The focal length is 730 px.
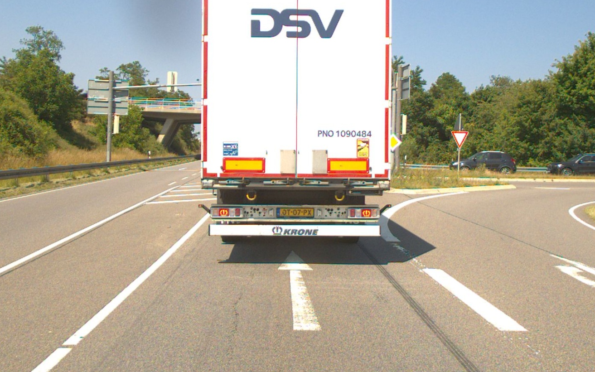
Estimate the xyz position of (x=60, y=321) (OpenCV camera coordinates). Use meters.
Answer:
(-2.12, 1.15, 6.62)

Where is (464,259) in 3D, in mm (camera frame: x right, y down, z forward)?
(2450, 1024, 10818)

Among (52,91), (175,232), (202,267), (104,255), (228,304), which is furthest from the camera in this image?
(52,91)

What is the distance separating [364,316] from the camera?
696 cm

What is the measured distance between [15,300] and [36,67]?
70150 mm

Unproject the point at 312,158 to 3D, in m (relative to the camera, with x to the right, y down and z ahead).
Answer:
(0.21, -0.36, 10.18)

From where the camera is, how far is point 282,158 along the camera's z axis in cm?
1014

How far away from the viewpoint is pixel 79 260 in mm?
10296

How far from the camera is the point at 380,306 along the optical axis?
7409 mm

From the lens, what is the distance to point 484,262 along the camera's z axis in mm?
10651

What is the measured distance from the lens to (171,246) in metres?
11.8

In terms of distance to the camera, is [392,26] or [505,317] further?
[392,26]

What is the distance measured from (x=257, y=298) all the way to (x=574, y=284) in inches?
152

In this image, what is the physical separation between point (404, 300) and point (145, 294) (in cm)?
277

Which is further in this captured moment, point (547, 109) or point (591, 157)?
point (547, 109)

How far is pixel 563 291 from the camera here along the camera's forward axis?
8271 millimetres

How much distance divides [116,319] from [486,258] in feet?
20.1

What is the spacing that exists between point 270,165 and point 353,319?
374 centimetres

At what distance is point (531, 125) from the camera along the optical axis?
5757 centimetres

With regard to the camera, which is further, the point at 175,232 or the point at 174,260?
the point at 175,232

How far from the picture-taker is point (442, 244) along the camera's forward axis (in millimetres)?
12480

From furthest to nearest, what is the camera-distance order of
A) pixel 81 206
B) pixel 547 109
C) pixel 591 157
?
pixel 547 109 → pixel 591 157 → pixel 81 206

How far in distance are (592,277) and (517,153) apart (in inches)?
2094
